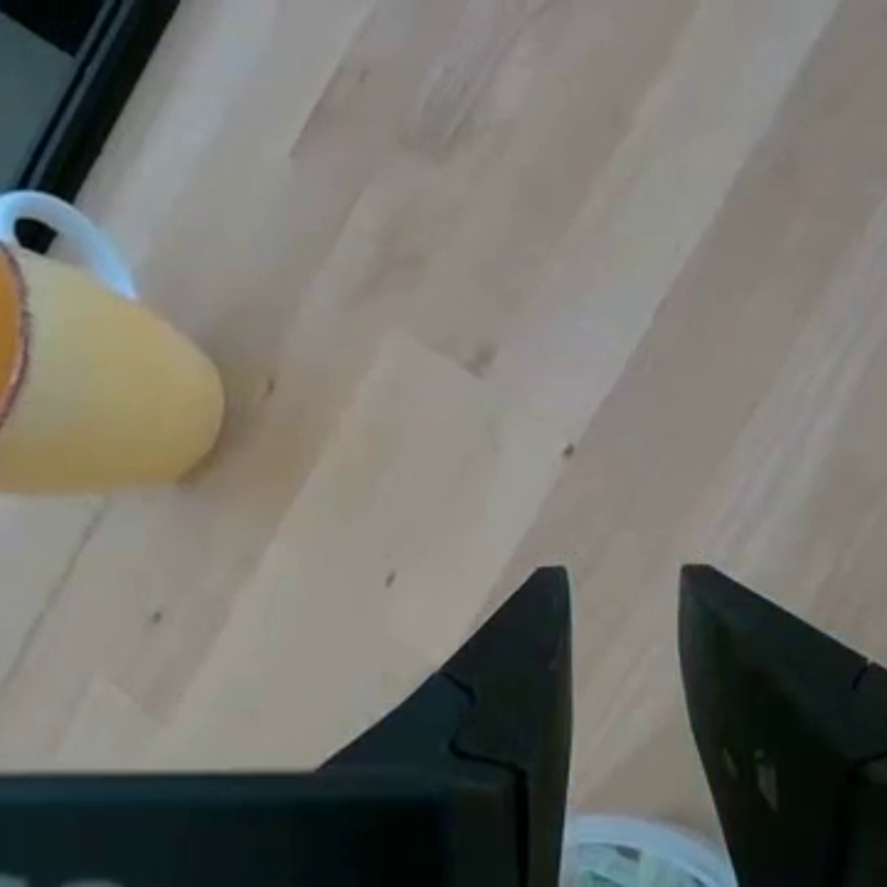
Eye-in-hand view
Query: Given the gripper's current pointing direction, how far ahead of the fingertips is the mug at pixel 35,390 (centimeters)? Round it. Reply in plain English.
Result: Measured along the approach axis, the fingertips are short of the mug at pixel 35,390 by 14 cm.
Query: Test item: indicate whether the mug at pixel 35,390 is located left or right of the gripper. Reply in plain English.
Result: To reach the mug at pixel 35,390, the hand has to go left.
